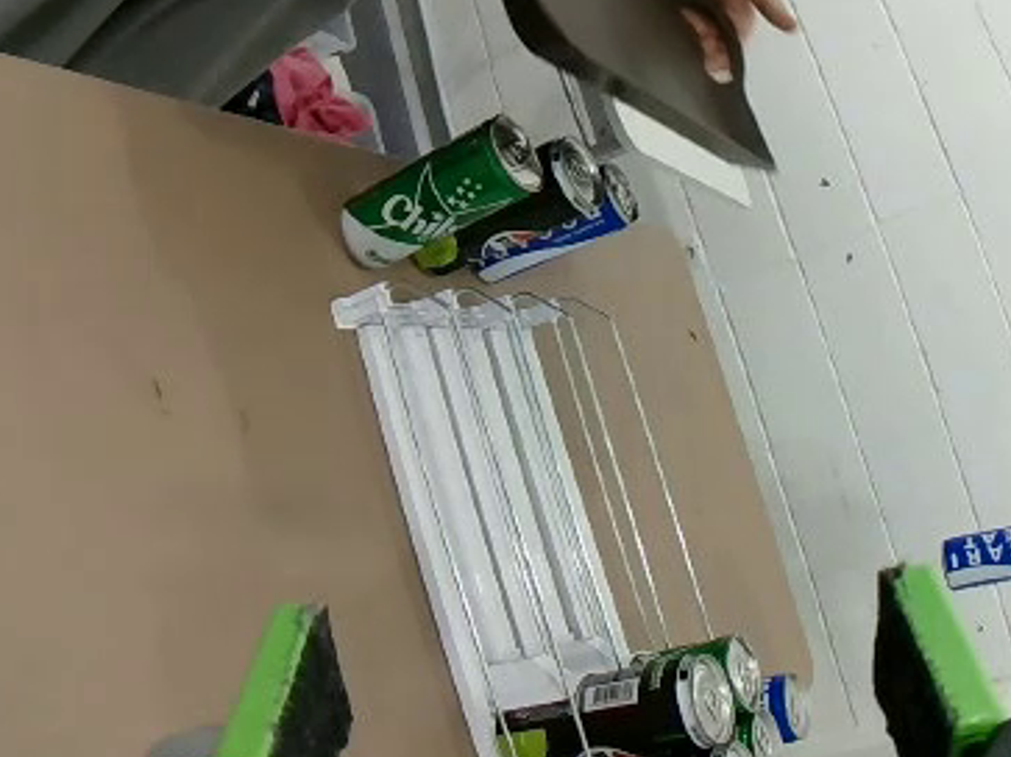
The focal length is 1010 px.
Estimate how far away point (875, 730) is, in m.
2.033
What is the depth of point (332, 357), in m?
0.579
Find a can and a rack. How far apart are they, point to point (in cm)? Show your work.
Can: at (488, 168), depth ≈ 58.2 cm
Rack: at (508, 399), depth ≈ 73.2 cm
Offset across the image ≈ 15.0 cm
Depth offset = 73.2 − 58.2 = 15.0 cm
Total distance = √(offset across the image² + depth offset²) = √(15.0² + 15.0²) = 21.2 cm
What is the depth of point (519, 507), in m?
0.698
